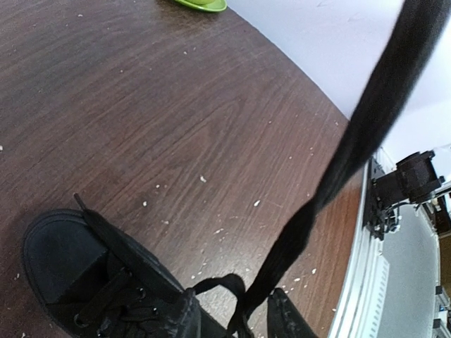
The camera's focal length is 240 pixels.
To reach the black shoe, the hand has to go left.
The remaining forward travel before the fingers are even with the black shoe is two centimetres.
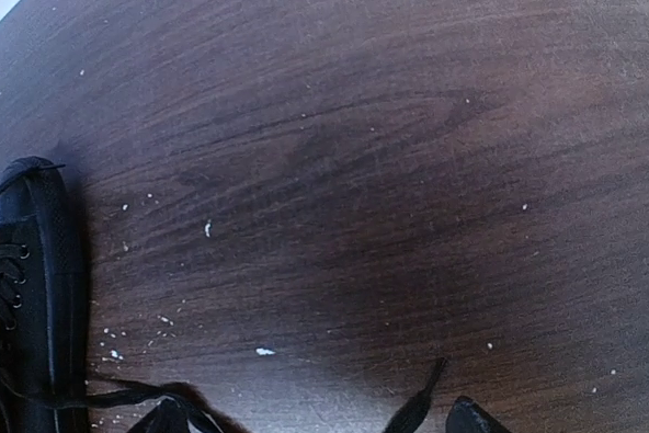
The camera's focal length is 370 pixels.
To reach the black shoe at 34,345, the hand has to go left.
The remaining forward travel before the fingers are even with the black shoe at 34,345 is seven centimetres.
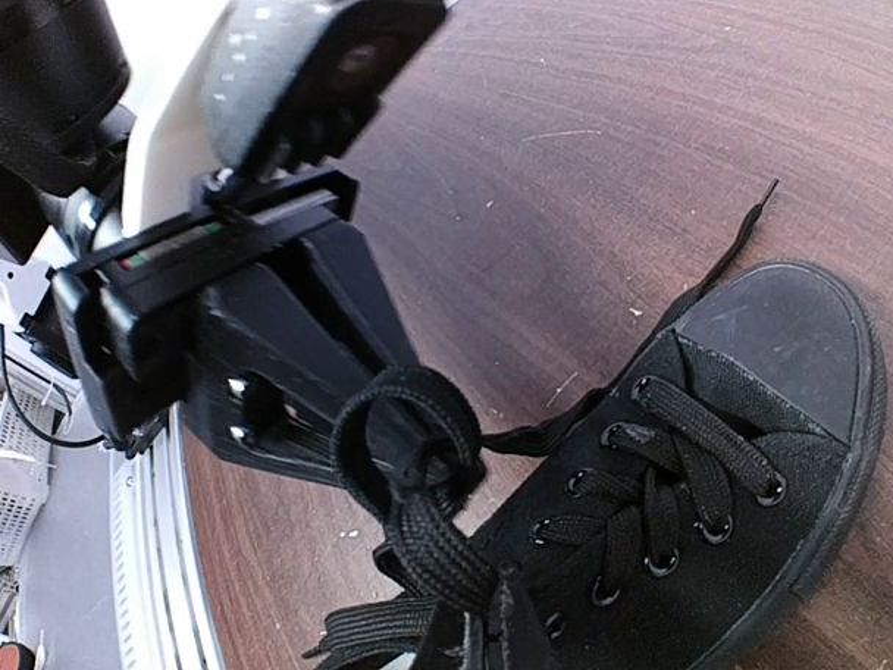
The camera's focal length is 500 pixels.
To reach the shoe, the hand has to go right.
The remaining forward travel before the fingers are even with the shoe is two centimetres.
